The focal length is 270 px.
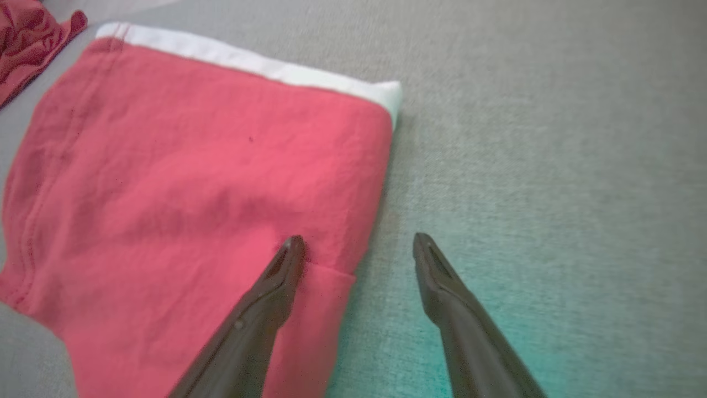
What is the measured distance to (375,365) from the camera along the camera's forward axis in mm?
113

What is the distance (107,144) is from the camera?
114 mm

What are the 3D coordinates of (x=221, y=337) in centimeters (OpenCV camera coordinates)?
(-3.2, 2.8, 6.6)

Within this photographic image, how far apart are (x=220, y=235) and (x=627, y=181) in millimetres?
173

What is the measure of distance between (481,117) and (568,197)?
5.5 cm

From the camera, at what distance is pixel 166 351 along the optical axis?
0.312ft

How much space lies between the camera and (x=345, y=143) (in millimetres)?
111

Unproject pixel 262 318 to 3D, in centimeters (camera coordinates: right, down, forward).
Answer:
(-2.5, 2.6, 7.4)

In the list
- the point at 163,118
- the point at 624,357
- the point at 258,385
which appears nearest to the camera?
the point at 258,385

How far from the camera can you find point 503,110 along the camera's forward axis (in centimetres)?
13.6

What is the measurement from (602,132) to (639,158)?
19 mm

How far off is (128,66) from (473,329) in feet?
0.59

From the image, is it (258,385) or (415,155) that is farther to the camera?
(415,155)

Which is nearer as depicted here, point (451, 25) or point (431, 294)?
point (431, 294)

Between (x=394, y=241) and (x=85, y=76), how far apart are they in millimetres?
165

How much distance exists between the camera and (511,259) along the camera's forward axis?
0.11 metres

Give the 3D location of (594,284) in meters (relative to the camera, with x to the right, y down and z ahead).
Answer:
(0.095, 0.025, 0.104)

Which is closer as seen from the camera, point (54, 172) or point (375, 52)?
point (54, 172)

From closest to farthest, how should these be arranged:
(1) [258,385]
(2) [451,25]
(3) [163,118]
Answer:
(1) [258,385]
(3) [163,118]
(2) [451,25]

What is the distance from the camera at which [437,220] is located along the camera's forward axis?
0.12 meters

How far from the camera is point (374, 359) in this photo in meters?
0.11

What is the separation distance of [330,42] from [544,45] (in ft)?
0.42

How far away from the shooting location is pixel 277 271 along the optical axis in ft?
0.30
